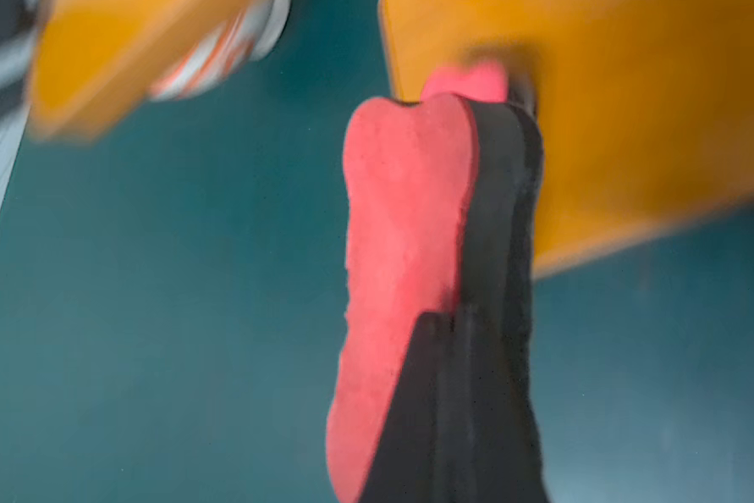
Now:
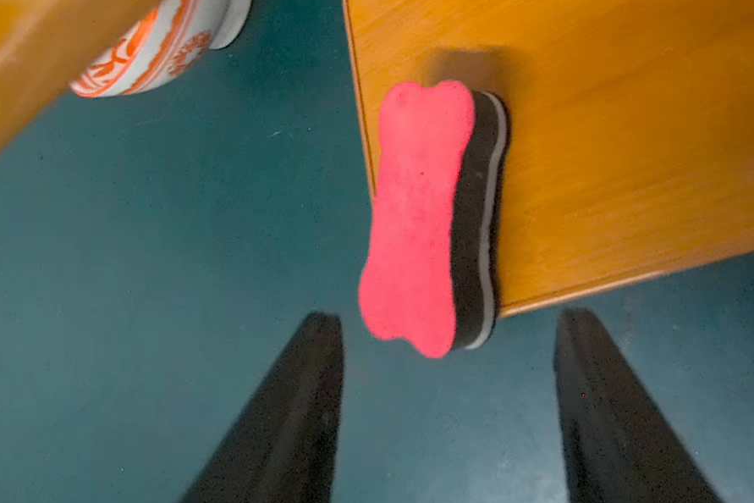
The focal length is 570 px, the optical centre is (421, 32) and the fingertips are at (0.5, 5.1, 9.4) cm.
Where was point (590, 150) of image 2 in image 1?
[605, 122]
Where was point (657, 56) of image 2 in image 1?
[660, 42]
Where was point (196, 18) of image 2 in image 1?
[243, 27]
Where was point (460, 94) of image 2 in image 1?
[493, 81]
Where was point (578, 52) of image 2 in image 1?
[593, 41]
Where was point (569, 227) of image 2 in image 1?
[587, 187]
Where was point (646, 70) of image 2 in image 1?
[651, 54]
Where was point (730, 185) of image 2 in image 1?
[725, 144]
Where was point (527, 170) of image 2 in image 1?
[551, 141]
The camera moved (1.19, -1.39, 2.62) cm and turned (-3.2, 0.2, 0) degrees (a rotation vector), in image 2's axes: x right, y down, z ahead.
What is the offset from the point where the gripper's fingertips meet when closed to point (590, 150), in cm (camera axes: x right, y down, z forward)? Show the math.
In image 1: (605, 122)
Lens distortion: small
Without the rotation = (605, 122) rotated by (3.2, -0.2, 0) degrees = (601, 90)
Shift in y = 90 - 150 = -60 px
Pixels from centre = 90 - 32 = 58 px
Depth = (focal length × move down - pixels from centre × move ahead) / shift = (570 × (-1.39) - 58 × 2.62) / (-60) = (-792.3 - 151.96) / (-60) = -944.26 / (-60) = 15.7 cm
Right of the camera ≈ 4.6 cm
Down from the camera ≈ 3.0 cm
From the fingertips = (right, down, depth) - fingertips = (4.6, 3.0, 15.7) - (0.5, 5.1, 9.4) = (4.1, -2.1, 6.3) cm
Is that point where the fingertips would close? no
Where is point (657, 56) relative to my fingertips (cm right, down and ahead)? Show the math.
In image 1: (660, 42)
Lens distortion: small
Without the rotation = (660, 42) rotated by (3.2, -0.2, 0) degrees = (658, 10)
Shift in y = 10 - 56 = -46 px
Pixels from centre = 10 - 32 = -22 px
Depth = (focal length × move down - pixels from centre × move ahead) / shift = (570 × (-1.39) - (-22) × 2.62) / (-46) = (-792.3 - (-57.64)) / (-46) = -734.66 / (-46) = 16.0 cm
Right of the camera = (x - centre x) × depth / focal length = (657 - 421) × 16.0 / 570 = 6.6 cm
Down from the camera = (y - centre y) × depth / focal length = (56 - 32) × 16.0 / 570 = 0.7 cm
From the fingertips = (right, down, depth) - fingertips = (6.6, 0.7, 16.0) - (0.5, 5.1, 9.4) = (6.1, -4.4, 6.6) cm
Is that point where the fingertips would close? no
